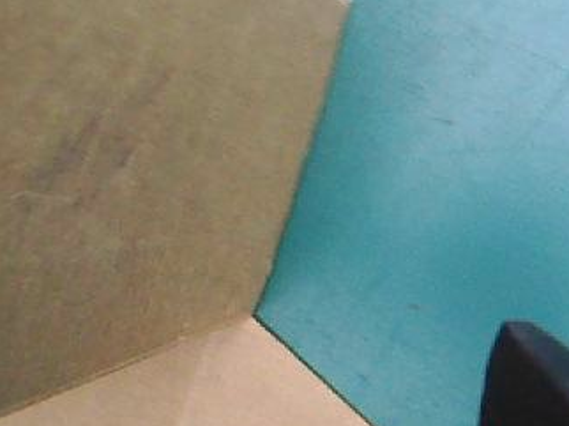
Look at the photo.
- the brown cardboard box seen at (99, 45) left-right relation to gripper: left
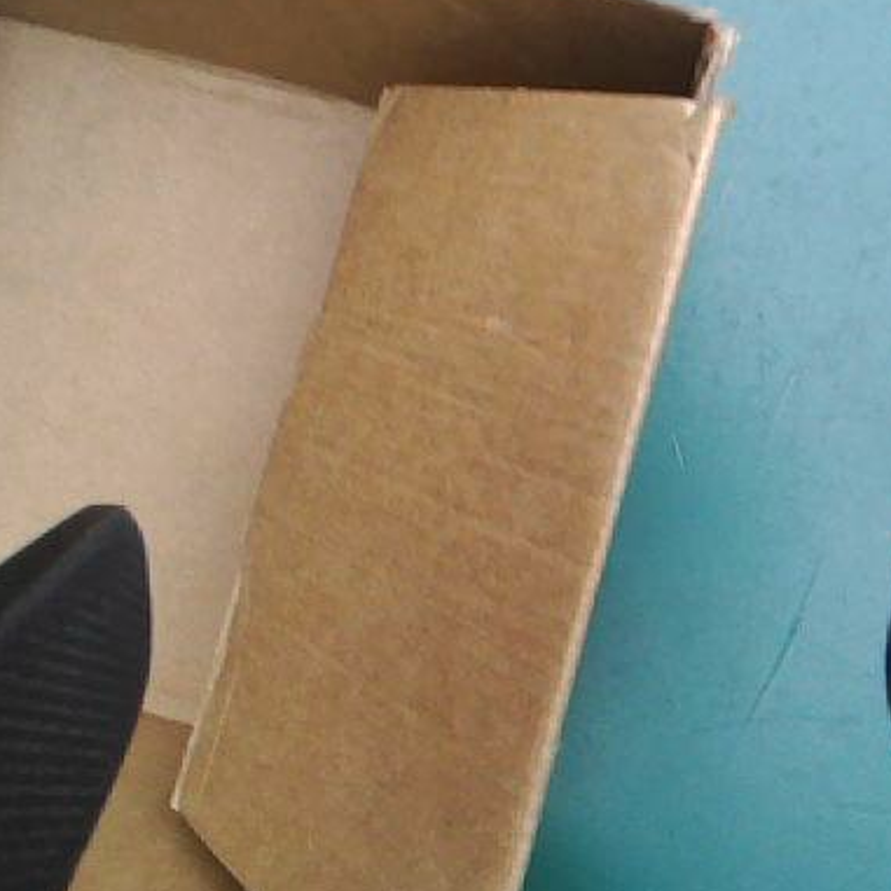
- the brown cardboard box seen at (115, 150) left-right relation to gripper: left
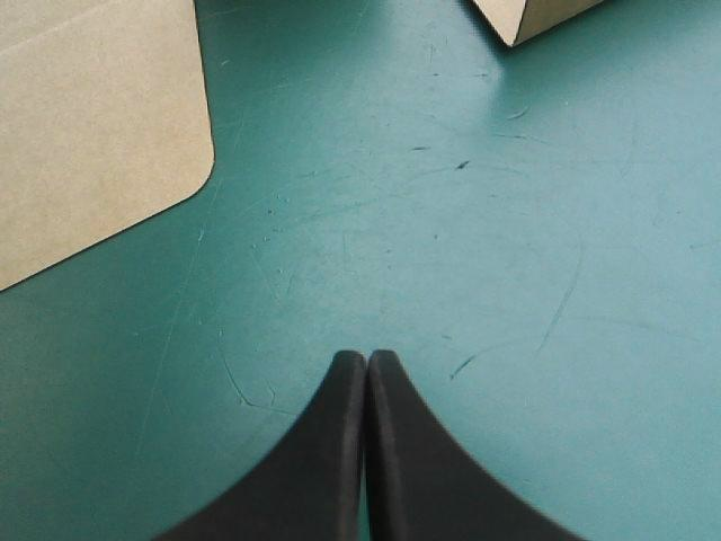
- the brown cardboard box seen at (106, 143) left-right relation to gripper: left
